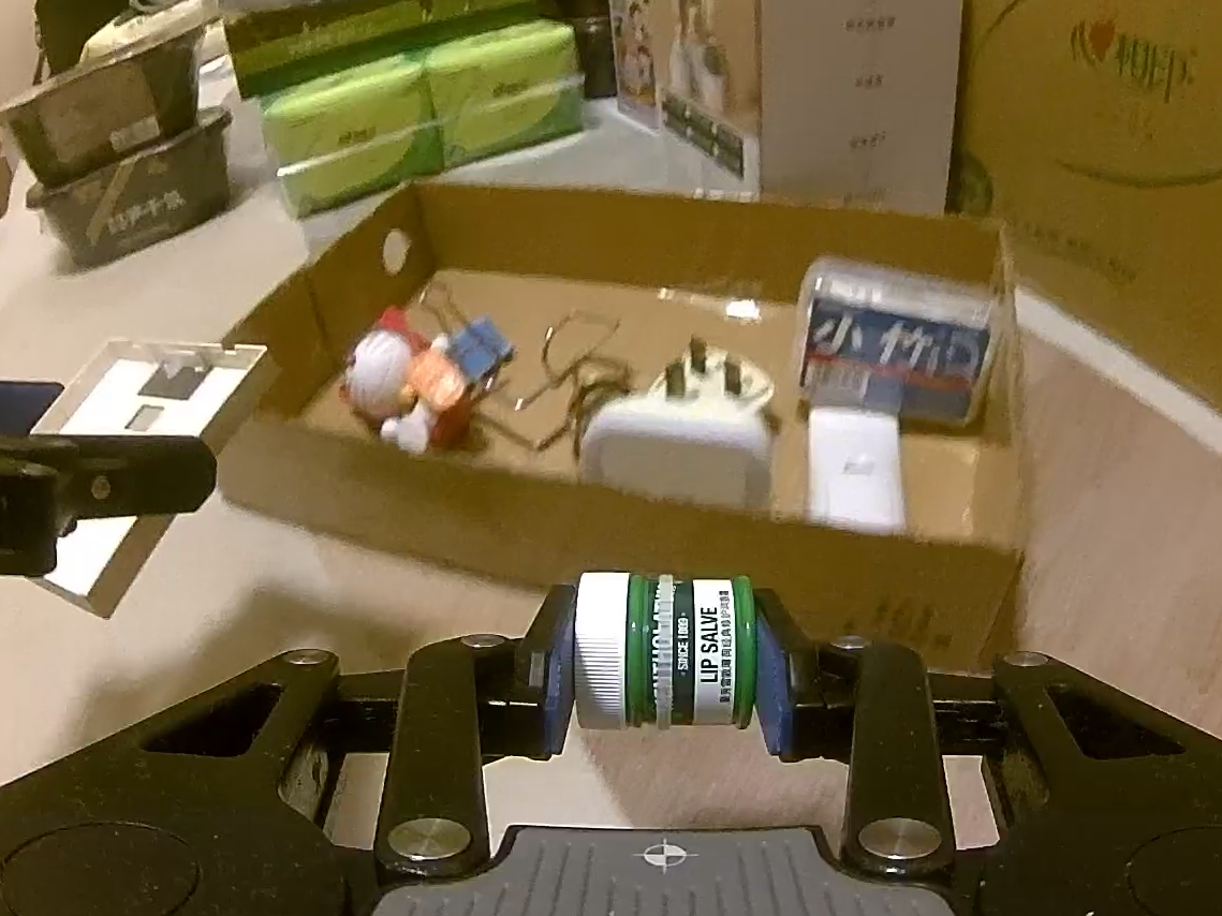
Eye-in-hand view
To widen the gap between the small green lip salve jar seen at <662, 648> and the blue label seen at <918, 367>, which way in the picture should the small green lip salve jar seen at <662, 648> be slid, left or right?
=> Left.
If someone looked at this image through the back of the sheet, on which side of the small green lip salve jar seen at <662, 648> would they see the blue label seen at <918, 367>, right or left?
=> Left.
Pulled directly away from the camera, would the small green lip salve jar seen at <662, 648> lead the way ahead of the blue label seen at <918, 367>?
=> No.
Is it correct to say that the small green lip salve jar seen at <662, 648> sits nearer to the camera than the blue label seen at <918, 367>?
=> Yes.
